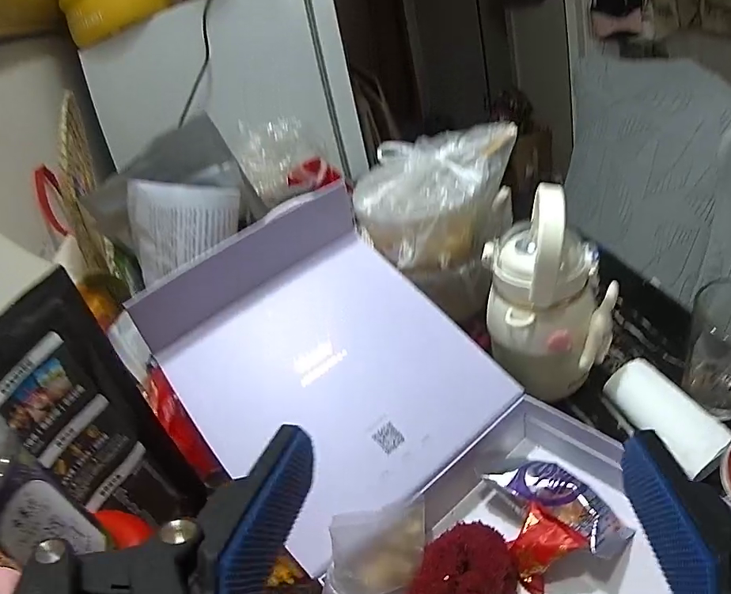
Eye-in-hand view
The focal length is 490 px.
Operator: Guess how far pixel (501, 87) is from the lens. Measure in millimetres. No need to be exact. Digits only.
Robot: 2748
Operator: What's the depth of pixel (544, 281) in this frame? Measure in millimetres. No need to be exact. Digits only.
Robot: 343
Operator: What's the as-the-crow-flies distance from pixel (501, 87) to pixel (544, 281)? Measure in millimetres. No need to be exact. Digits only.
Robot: 2820
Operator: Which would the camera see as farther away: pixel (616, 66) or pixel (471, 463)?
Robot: pixel (616, 66)
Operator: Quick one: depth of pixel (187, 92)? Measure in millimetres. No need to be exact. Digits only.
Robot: 832
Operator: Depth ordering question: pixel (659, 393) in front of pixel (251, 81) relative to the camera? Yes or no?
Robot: Yes
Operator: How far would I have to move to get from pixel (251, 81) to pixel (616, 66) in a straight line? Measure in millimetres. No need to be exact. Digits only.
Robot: 717
